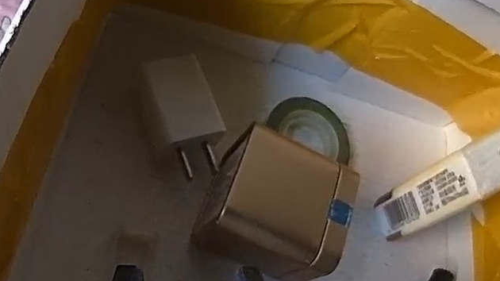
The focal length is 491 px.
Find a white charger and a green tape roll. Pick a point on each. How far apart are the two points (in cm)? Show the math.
White charger: at (185, 105), depth: about 21.7 cm
Green tape roll: at (309, 124), depth: about 24.6 cm
Gap across the image: about 6.4 cm
Depth gap = 24.6 - 21.7 = 2.9 cm
Total distance = sqrt(gap across the image^2 + depth gap^2) = sqrt(6.4^2 + 2.9^2) = 7.0 cm
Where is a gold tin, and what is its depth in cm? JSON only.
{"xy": [277, 208], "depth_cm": 18.1}
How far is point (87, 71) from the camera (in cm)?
23.0
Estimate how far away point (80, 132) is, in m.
0.22
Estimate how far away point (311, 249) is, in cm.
17.9
